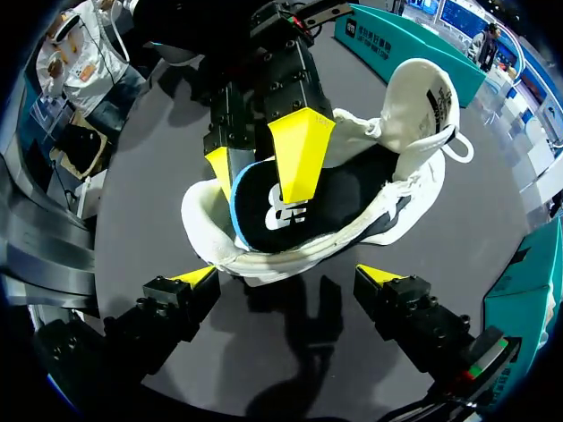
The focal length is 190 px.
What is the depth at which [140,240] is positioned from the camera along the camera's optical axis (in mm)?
208

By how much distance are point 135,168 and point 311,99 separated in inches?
12.65

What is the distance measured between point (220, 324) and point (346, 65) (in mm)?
522

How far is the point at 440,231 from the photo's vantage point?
0.617 feet

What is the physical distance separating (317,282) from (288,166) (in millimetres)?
142

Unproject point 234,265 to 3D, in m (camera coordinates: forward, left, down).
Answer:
(0.103, 0.027, 0.031)

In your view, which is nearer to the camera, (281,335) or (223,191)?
(223,191)

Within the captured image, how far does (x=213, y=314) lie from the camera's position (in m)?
0.176

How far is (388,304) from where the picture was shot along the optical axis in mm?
67

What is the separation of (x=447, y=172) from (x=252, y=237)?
1.032 ft

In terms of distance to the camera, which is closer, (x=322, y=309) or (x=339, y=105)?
(x=322, y=309)

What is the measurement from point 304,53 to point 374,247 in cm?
19.4

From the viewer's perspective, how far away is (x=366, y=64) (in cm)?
32.4

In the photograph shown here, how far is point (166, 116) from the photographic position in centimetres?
29.1

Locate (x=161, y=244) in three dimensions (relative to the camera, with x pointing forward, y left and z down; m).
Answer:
(0.205, 0.153, 0.045)

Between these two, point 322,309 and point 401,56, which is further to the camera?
point 401,56

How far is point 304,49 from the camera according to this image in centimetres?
7.3

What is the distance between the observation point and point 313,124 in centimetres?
7.6

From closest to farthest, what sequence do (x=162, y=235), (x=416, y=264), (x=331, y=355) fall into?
(x=331, y=355), (x=416, y=264), (x=162, y=235)

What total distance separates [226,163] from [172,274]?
0.557ft

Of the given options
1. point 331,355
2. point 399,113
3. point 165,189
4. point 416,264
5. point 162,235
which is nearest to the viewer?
point 399,113

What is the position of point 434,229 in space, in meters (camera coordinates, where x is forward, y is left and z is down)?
(0.190, -0.201, 0.027)

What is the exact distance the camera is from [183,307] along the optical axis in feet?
0.216
